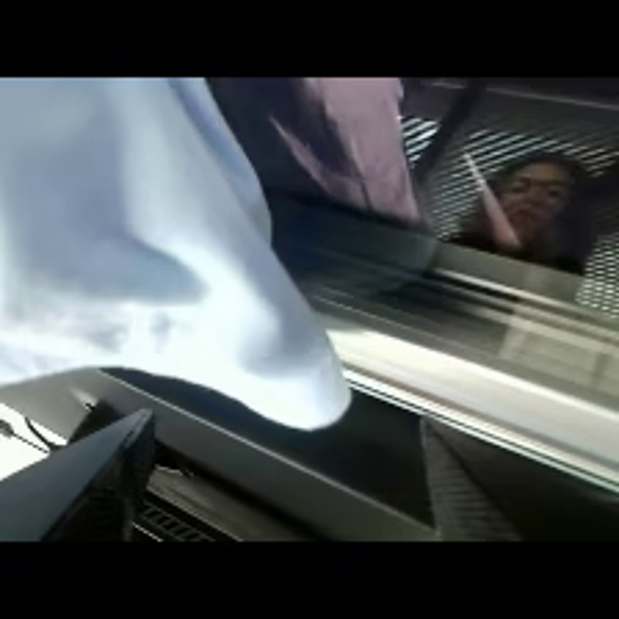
For this image, determine the depth of the spot at pixel (344, 189). Use a full sentence. -> The spot at pixel (344, 189) has a depth from the camera of 16.2 centimeters.
What distance separates the spot at pixel (493, 335) from the camera? Use a full sentence. -> Looking through the camera, the spot at pixel (493, 335) is about 17.5 centimeters away.
checking depth order, the spot at pixel (382, 167) or the spot at pixel (507, 103) nearer the camera? Use a full sentence. -> Of the spot at pixel (382, 167) and the spot at pixel (507, 103), the lower depth value goes to the spot at pixel (507, 103).
